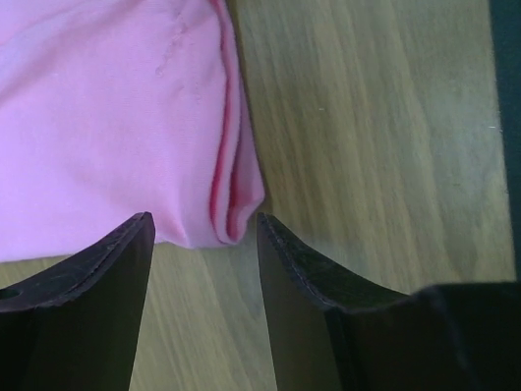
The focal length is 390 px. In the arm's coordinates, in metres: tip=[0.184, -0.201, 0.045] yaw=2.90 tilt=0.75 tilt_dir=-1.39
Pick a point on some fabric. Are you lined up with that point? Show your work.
Fabric: pixel (73, 99)
Where the gripper would land, going straight down: (224, 204)
Gap right in the image ≈ -0.082 m
Gap up in the image ≈ 0.046 m
Image right, in the arm's axes = (cos(yaw), sin(yaw)) = (cos(2.90), sin(2.90)) = (-0.971, 0.239)
Image up, in the arm's axes = (-sin(yaw), cos(yaw)) = (-0.239, -0.971)
Move = gap right * image right + gap up * image up = -0.082 * (-0.971, 0.239) + 0.046 * (-0.239, -0.971) = (0.069, -0.064) m
Target = tip + move = (0.184, -0.201) + (0.069, -0.064) = (0.253, -0.265) m
Length of the move = sqrt(0.069^2 + (-0.064)^2) = 0.094 m
Lined up (within 0.02 m)? 0.094 >= 0.02, so no
